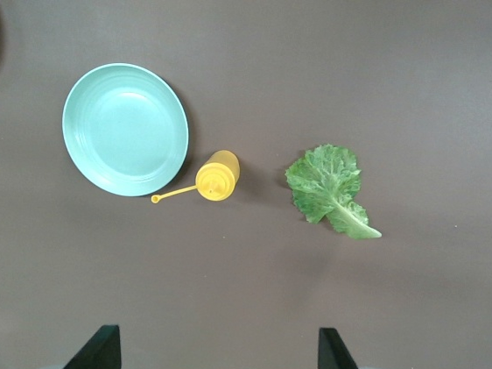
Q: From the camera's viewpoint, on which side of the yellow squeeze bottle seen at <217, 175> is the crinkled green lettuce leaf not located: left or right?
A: Left.
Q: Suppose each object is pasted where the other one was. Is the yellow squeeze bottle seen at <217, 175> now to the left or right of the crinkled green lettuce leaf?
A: Right.
